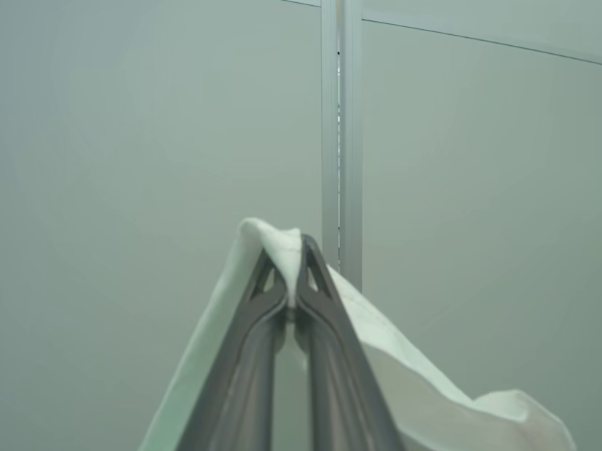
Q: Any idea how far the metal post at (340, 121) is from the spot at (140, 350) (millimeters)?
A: About 375 mm
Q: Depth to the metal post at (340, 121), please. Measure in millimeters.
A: About 476 mm
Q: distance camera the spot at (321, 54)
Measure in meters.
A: About 0.458 m
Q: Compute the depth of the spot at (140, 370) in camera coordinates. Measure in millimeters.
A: About 387 mm
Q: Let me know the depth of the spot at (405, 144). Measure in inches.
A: About 19.5 in
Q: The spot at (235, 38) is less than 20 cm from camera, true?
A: No
